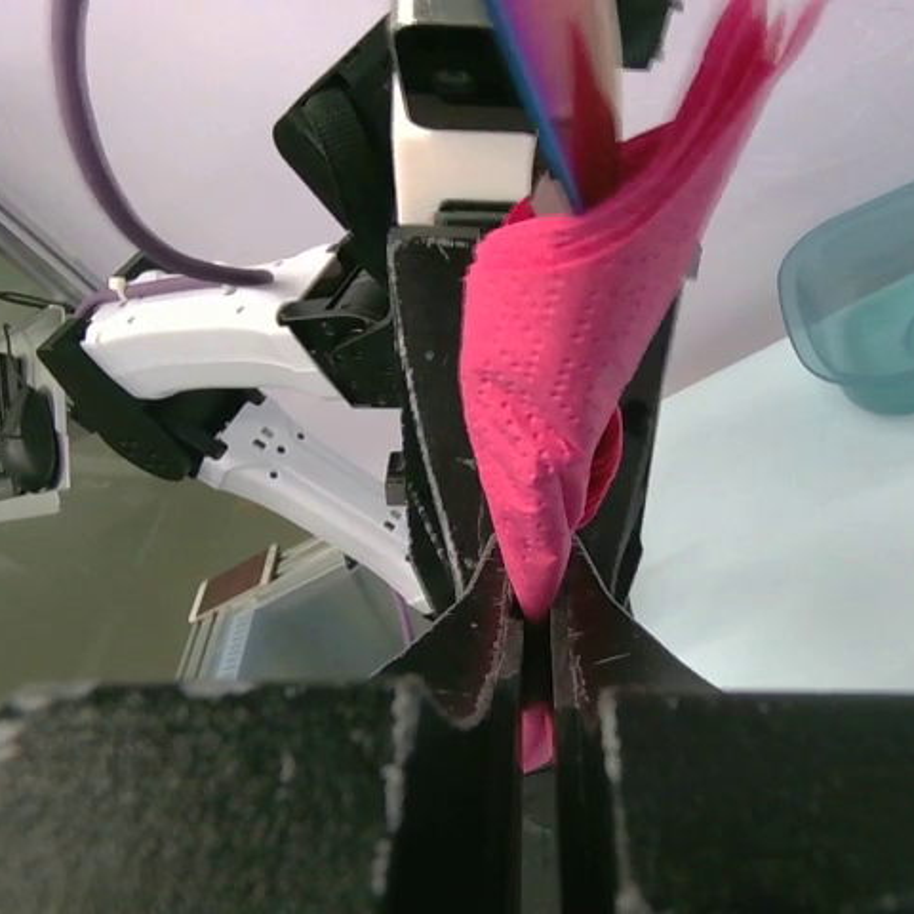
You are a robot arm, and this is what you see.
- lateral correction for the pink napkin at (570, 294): 0.004 m to the right
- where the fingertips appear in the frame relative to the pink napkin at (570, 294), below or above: below
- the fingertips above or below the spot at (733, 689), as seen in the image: above
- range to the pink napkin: 0.084 m
